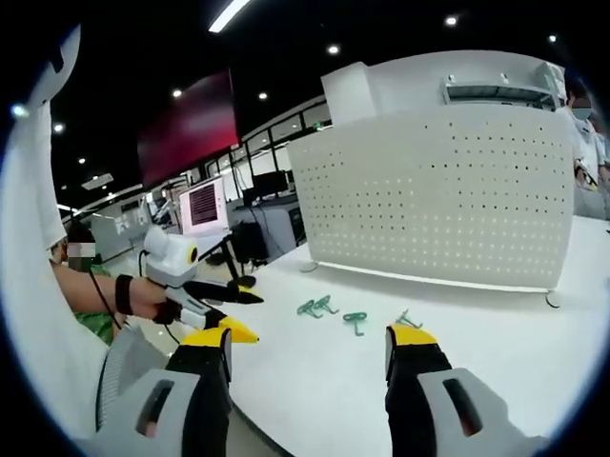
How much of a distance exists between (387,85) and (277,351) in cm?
311.4

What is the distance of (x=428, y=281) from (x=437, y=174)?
23.9cm

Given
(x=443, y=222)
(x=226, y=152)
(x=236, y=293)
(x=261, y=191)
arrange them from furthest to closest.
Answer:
(x=261, y=191)
(x=226, y=152)
(x=443, y=222)
(x=236, y=293)

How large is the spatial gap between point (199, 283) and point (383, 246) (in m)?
0.391

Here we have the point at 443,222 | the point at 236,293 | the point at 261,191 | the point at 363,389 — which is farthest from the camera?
the point at 261,191

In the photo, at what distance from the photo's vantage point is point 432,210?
346 millimetres

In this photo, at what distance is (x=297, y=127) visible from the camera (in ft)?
12.477

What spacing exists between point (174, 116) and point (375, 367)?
3.274 ft

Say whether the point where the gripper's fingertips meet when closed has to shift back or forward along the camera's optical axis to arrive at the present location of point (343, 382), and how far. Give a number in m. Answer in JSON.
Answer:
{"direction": "forward", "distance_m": 0.100}

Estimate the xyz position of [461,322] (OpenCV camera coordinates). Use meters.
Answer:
(0.272, 0.154, 0.255)

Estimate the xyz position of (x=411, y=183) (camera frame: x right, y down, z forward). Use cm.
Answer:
(20.6, -10.5, 35.7)

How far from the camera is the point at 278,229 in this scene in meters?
2.498

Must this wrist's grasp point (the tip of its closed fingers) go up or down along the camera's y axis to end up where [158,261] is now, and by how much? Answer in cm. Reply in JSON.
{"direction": "up", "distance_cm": 2.1}

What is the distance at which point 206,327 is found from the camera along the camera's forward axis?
194 mm

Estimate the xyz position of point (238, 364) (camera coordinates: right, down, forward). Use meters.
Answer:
(-0.122, 0.227, 0.287)

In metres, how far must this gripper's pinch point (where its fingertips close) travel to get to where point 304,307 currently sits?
0.298

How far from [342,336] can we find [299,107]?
437.0 cm

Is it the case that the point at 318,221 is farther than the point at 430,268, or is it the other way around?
the point at 318,221

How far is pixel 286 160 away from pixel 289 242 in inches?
101.58

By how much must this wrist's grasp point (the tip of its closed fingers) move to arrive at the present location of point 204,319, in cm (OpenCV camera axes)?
(-12.9, 4.0, 6.6)

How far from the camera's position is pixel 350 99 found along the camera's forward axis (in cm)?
228.1

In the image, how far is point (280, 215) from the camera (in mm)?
2417

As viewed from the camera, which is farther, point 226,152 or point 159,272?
point 226,152

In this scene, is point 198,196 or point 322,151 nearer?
point 322,151

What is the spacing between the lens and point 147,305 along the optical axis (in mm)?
205

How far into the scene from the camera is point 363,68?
1974 millimetres

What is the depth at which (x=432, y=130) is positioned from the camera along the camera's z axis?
0.286 metres
